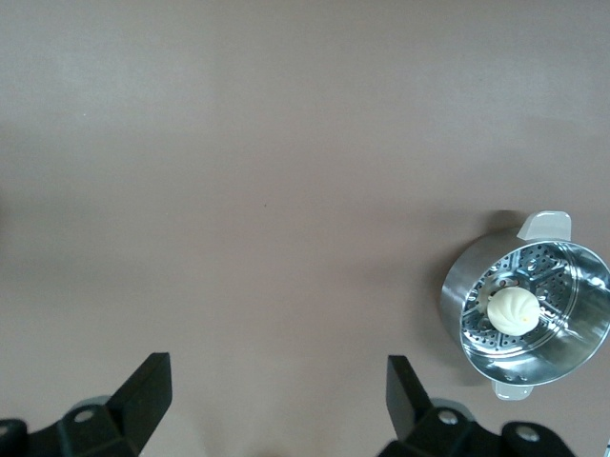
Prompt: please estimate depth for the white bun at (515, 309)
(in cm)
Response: About 56.9 centimeters.

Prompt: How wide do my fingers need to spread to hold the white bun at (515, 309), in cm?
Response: About 7.7 centimeters.

